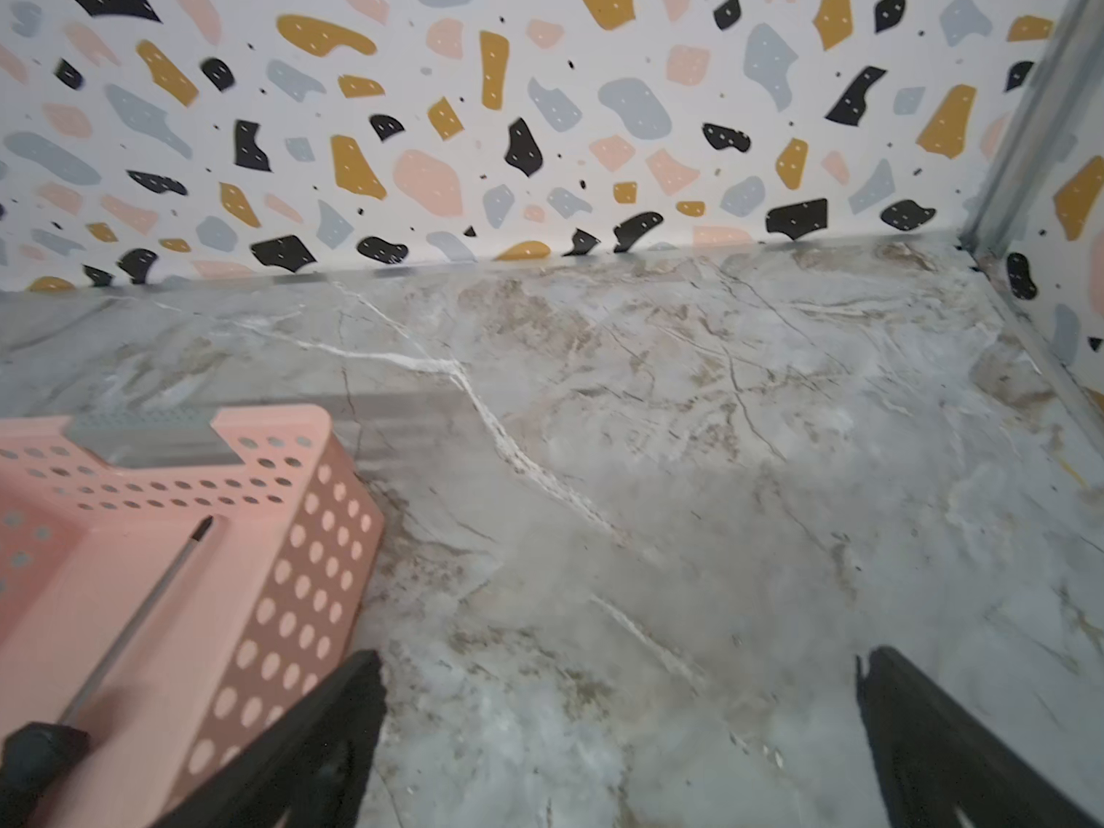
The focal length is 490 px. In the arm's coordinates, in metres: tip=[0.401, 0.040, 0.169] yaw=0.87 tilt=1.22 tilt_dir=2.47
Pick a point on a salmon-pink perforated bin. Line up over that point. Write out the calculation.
Salmon-pink perforated bin: at (60, 531)
Spot straight below the gripper: (649, 786)
Offset right in the picture ≈ -0.335 m
Offset up in the picture ≈ 0.112 m
Picture right, in the arm's axes = (cos(yaw), sin(yaw)) = (cos(0.87), sin(0.87)) = (0.645, 0.764)
Picture up, in the arm's axes = (-sin(yaw), cos(yaw)) = (-0.764, 0.645)
Move = offset right × picture right + offset up × picture up = -0.335 × (0.645, 0.764) + 0.112 × (-0.764, 0.645) = (-0.302, -0.184) m
New position = tip + move = (0.401, 0.040) + (-0.302, -0.184) = (0.099, -0.144) m
Length of the move = √((-0.302)² + (-0.184)²) = 0.354 m
Lined up before the move (within 0.02 m)? 0.354 ≥ 0.02, so no
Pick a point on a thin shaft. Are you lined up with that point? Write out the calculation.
Thin shaft: at (201, 531)
Spot straight below the gripper: (649, 786)
Offset right in the picture ≈ -0.257 m
Offset up in the picture ≈ 0.113 m
Picture right, in the arm's axes = (cos(yaw), sin(yaw)) = (cos(0.87), sin(0.87)) = (0.645, 0.764)
Picture up, in the arm's axes = (-sin(yaw), cos(yaw)) = (-0.764, 0.645)
Move = offset right × picture right + offset up × picture up = -0.257 × (0.645, 0.764) + 0.113 × (-0.764, 0.645) = (-0.252, -0.123) m
New position = tip + move = (0.401, 0.040) + (-0.252, -0.123) = (0.149, -0.083) m
Length of the move = √((-0.252)² + (-0.123)²) = 0.280 m
Lined up (within 0.02 m)? 0.280 ≥ 0.02, so no
